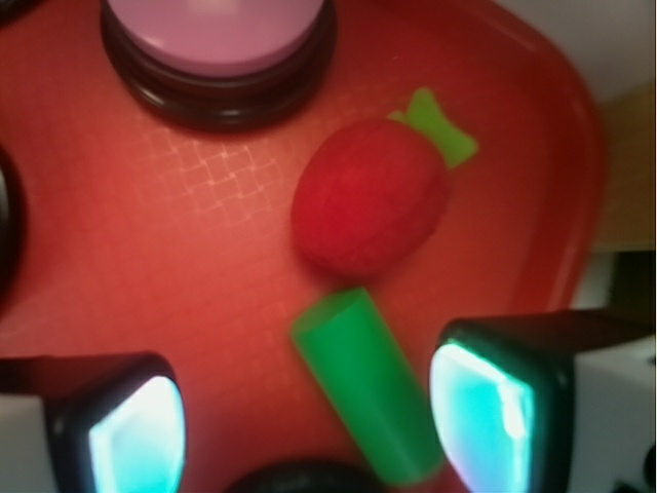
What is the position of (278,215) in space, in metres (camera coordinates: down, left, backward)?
(-0.014, 0.013, -0.128)

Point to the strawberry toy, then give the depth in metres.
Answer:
[370, 212], 0.093 metres

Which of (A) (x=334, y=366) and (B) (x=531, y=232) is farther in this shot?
(B) (x=531, y=232)

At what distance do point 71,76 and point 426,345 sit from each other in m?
0.171

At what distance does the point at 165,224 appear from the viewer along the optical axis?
4.74 inches

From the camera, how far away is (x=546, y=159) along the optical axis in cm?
14.7

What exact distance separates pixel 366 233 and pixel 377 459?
0.073 m

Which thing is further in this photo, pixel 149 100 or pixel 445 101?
pixel 445 101

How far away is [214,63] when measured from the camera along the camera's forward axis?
98 mm

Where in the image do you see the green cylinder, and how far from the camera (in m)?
(369, 382), 0.103 m

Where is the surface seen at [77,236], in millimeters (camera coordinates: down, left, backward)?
(-5, 82, -115)

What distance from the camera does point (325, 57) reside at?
0.402 ft

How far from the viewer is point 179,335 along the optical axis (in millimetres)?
119

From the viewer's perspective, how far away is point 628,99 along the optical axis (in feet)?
0.414

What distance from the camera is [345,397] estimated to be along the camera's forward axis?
4.15 inches

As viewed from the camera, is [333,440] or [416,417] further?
[333,440]

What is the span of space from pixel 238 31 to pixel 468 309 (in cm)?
13.3

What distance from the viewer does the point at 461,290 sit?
0.140 meters

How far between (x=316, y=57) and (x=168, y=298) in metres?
0.100
